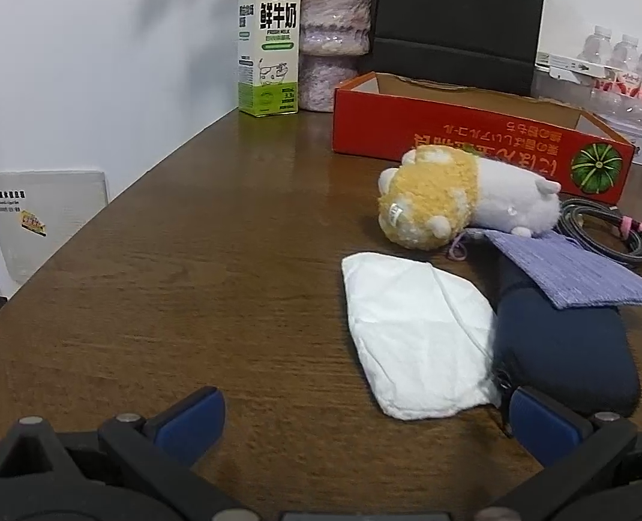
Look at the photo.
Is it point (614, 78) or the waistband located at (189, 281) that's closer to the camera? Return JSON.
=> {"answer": null}
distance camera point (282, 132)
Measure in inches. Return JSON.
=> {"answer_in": 22.3}
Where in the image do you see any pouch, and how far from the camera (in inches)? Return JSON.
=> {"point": [563, 349], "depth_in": 6.7}
